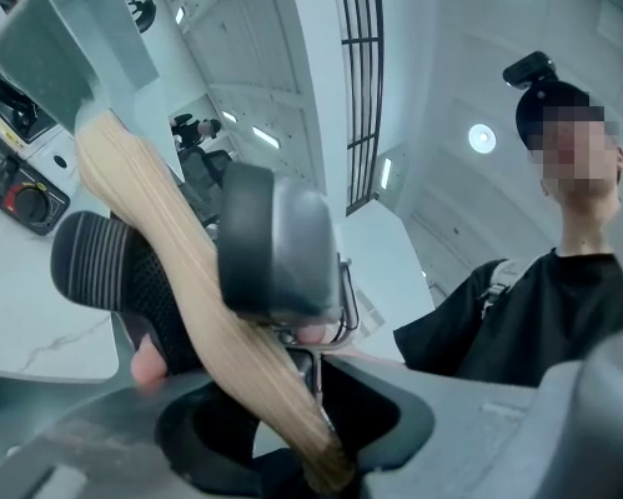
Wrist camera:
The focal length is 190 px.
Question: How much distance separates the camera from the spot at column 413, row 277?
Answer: 321.9 centimeters from the camera.

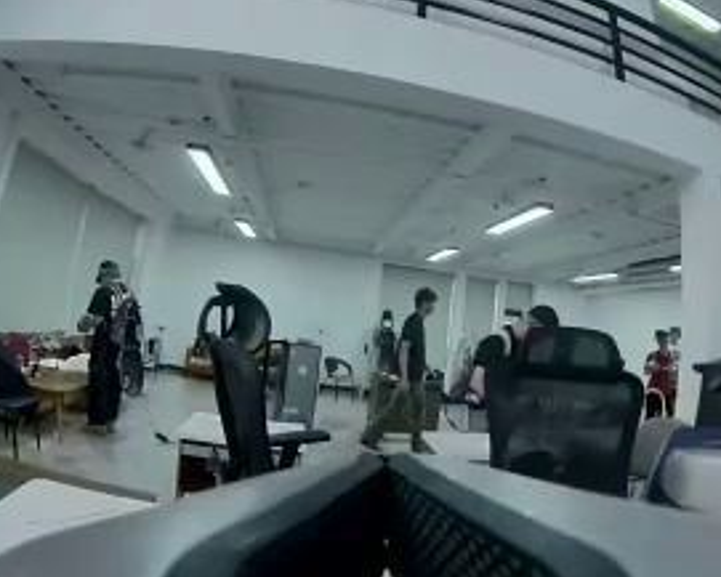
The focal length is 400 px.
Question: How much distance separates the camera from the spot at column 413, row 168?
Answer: 352.4 centimeters from the camera.

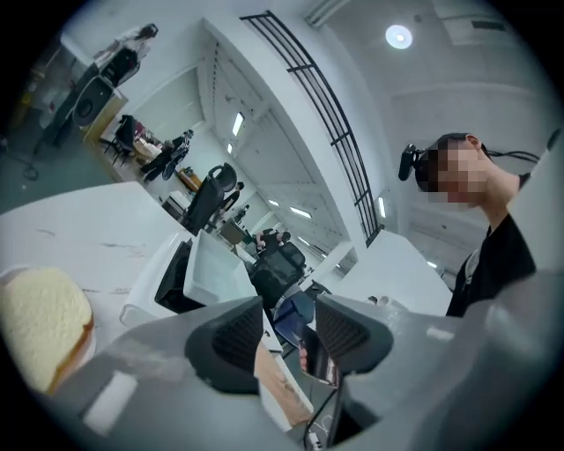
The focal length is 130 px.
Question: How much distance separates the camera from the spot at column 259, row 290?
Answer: 131.7 centimeters from the camera.

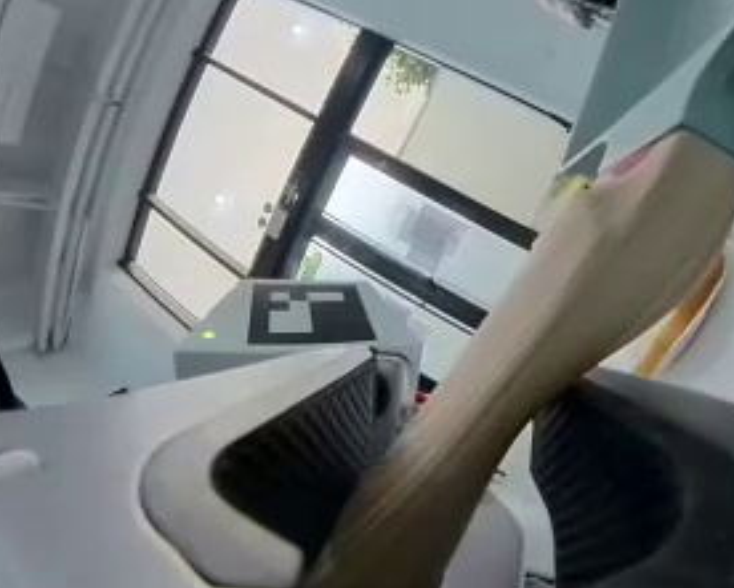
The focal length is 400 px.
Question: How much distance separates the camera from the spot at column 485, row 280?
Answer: 318.2 centimeters from the camera.

